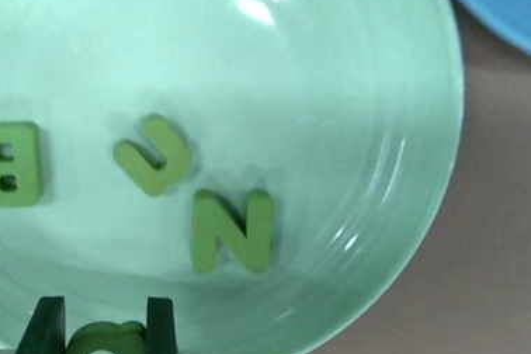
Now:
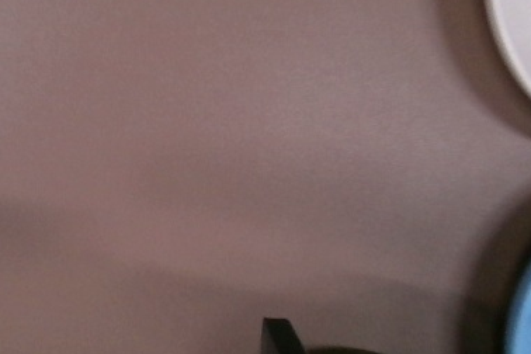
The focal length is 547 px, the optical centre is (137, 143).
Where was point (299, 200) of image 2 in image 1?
out of view
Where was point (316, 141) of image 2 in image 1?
out of view
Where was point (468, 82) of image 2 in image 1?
out of view
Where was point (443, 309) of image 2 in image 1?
out of view
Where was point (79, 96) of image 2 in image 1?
out of view
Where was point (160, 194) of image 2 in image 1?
out of view
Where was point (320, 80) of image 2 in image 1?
out of view
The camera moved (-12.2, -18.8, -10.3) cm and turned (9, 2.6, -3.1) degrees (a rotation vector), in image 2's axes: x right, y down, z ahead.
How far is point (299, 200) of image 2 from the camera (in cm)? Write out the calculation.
In image 1: out of view, so can't triangulate
Depth by eye ≈ 29.0 cm
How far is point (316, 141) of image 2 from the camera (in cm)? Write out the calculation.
In image 1: out of view, so can't triangulate
Depth by eye ≈ 28.8 cm
